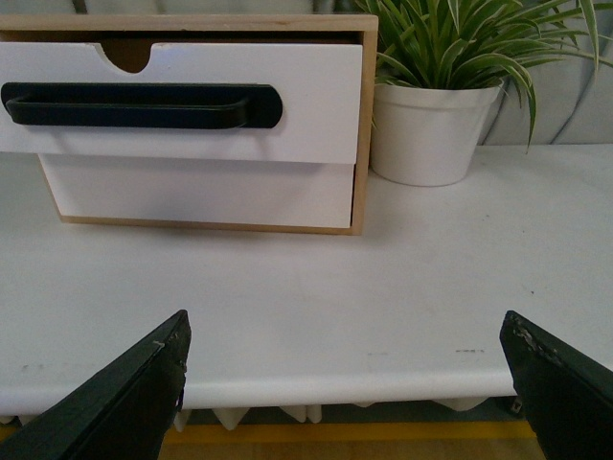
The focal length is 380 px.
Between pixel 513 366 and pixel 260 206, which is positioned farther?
pixel 260 206

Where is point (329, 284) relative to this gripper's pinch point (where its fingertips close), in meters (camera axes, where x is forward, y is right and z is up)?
(0.245, 0.013, -0.022)

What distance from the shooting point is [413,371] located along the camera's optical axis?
262 mm

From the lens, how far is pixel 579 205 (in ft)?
1.58

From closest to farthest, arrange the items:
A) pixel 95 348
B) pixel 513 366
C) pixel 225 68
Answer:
1. pixel 513 366
2. pixel 225 68
3. pixel 95 348

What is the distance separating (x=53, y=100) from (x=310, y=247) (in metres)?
0.25

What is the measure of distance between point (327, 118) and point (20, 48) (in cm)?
22.9

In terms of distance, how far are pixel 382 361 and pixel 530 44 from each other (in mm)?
399

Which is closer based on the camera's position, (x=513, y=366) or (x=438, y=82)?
(x=513, y=366)

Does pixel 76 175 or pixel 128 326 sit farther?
pixel 76 175

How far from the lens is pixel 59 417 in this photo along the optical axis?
64 mm

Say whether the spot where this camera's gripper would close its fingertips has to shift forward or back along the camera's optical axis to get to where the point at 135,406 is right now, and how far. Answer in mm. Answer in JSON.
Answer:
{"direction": "back", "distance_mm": 26}

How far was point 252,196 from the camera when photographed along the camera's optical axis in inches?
15.56

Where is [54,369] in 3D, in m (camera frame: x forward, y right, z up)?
(0.265, -0.177, -0.095)

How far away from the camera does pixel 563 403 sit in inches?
3.11

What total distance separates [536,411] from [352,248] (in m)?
0.31

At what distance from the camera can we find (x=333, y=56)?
24.4 centimetres

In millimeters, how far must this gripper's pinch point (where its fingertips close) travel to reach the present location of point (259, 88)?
200

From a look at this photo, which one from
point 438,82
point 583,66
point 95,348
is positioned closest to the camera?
point 95,348

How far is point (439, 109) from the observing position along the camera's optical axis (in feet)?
1.48

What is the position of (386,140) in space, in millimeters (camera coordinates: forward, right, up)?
(506, 106, 125)

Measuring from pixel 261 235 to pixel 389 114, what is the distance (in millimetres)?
225

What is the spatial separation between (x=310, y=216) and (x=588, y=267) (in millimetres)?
277

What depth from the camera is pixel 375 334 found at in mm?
293

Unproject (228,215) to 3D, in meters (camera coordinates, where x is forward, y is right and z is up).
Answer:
(0.410, -0.084, 0.021)

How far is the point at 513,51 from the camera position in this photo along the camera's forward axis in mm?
436

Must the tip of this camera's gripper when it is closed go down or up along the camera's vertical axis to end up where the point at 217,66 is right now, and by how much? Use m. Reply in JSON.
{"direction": "up", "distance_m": 0.136}
